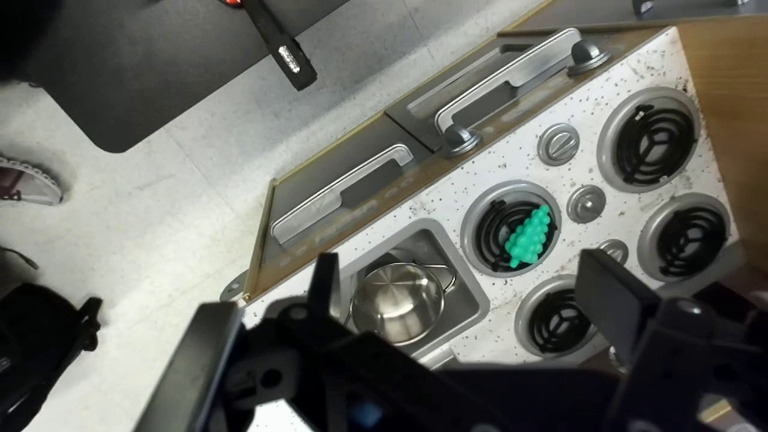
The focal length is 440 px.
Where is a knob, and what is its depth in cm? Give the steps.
Pixel: (558, 144)
Opposite edges: (537, 144), (579, 144)
Size in pixels = 579 - 537 = 42 px
True size ≈ 5.1 cm
Depth = focal length · true size / size in pixels = 440 · 5.1 / 42 = 53.4 cm
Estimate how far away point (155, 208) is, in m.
1.057
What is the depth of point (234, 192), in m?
1.077
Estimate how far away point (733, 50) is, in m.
0.451
